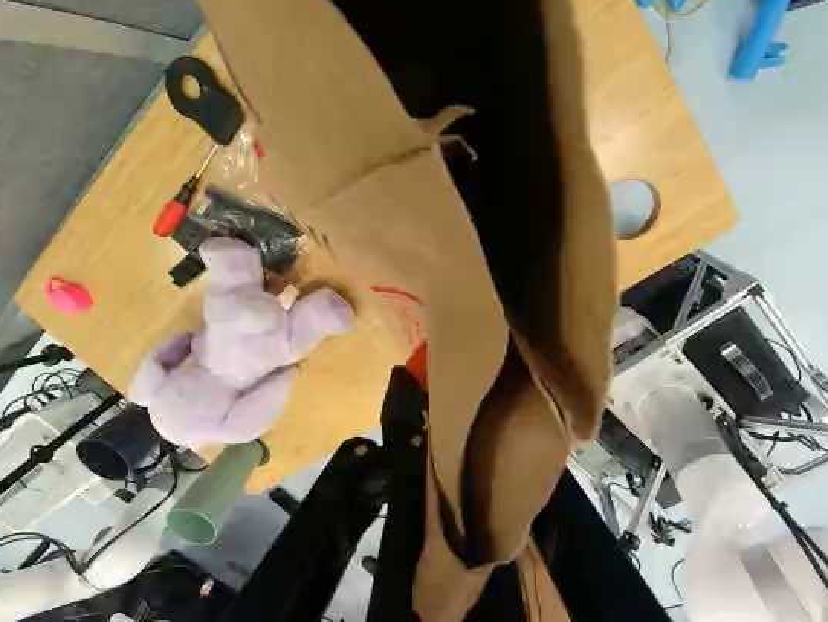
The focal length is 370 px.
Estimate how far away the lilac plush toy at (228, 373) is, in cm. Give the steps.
True span ≈ 22.8 cm
Edges: (190, 445), (271, 295)
Span in the image = √((271 - 190)² + (445 - 295)²) = 170 px
Depth = focal length × true span / span in the image = 370 × 22.8 / 170 = 49.6 cm
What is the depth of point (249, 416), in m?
0.519
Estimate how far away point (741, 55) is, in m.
0.937
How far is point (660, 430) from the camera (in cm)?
70.1
